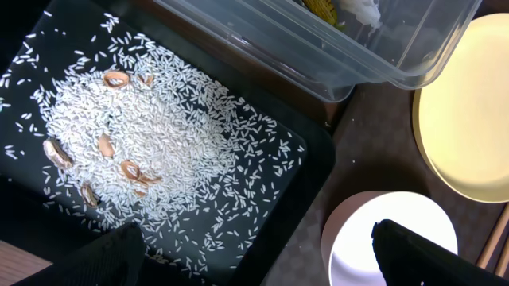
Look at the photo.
[request] Which way is the black tray seen at <299, 194>, left or right of the gripper jaws? Tell me briefly.
[reply] Right, judging by the image.
[request] Whether the white bowl seen at <416, 209> is to the gripper's right. Write 1 for yes and 0 for no.
[reply] 1
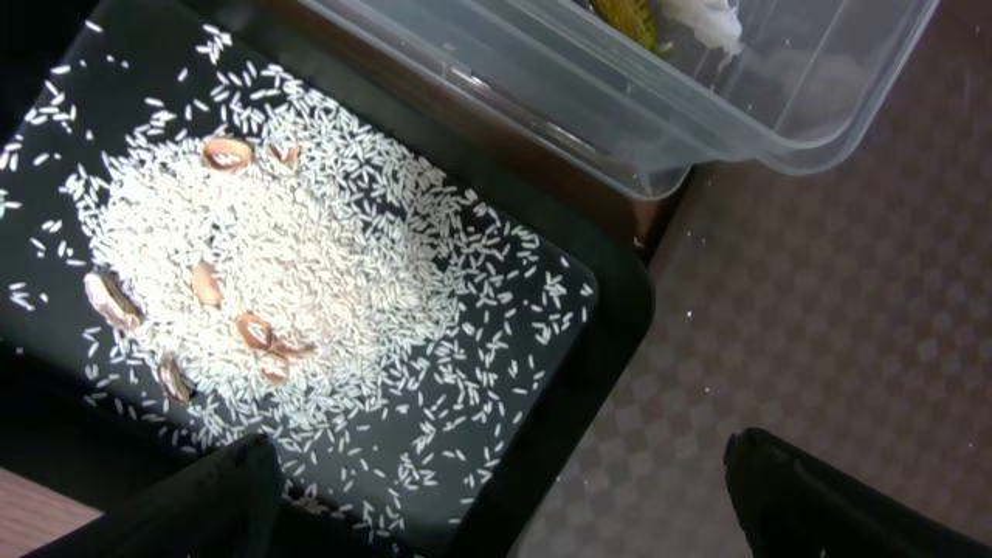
[request] Which way is the black tray seen at <560, 417>, left or right of the gripper jaws? Tell me briefly.
[reply] Right, judging by the image.
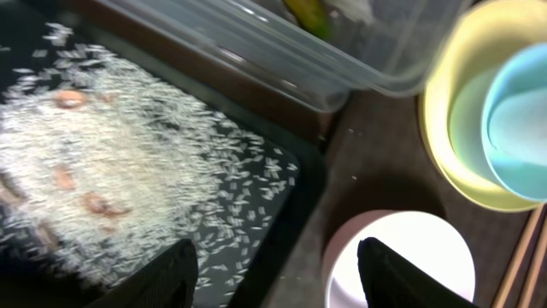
[request] Which way is the light blue bowl seen at <521, 77>, left or right of the gripper jaws? Tell me briefly.
[reply] Right, judging by the image.
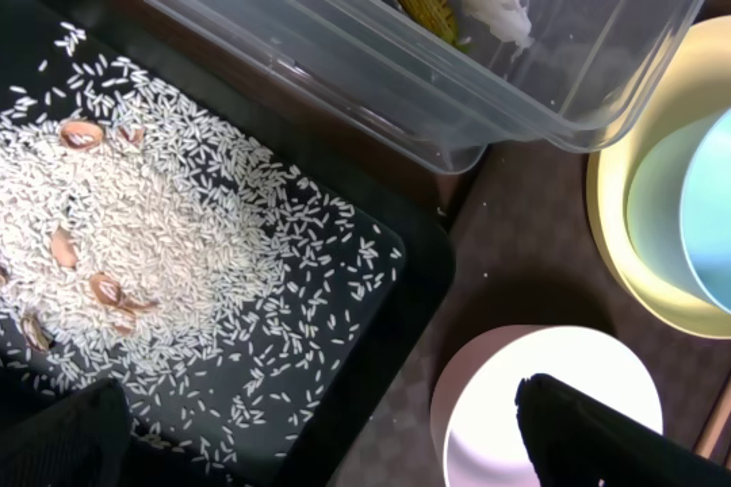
[request] Which way is the black tray seen at <372, 364>, left or right of the gripper jaws? Tell me briefly.
[reply] Right, judging by the image.
